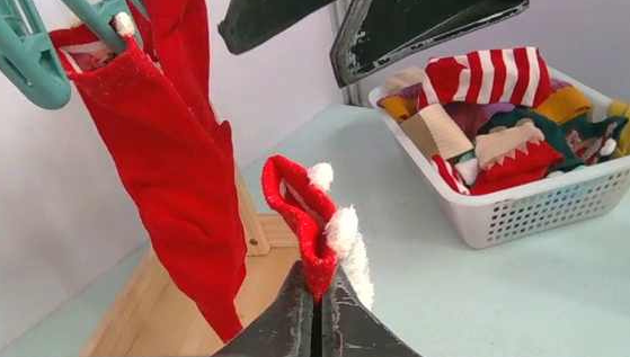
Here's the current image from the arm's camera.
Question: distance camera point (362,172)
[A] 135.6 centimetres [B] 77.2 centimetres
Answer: B

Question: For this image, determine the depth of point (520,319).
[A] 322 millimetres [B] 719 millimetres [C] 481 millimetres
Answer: C

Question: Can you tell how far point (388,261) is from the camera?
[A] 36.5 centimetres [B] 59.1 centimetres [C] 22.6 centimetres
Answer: B

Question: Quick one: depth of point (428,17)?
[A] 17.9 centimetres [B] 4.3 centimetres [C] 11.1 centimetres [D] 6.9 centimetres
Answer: A

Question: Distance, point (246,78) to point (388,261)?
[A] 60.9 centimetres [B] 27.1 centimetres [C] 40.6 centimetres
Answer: C

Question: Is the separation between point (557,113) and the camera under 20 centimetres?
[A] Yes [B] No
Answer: B

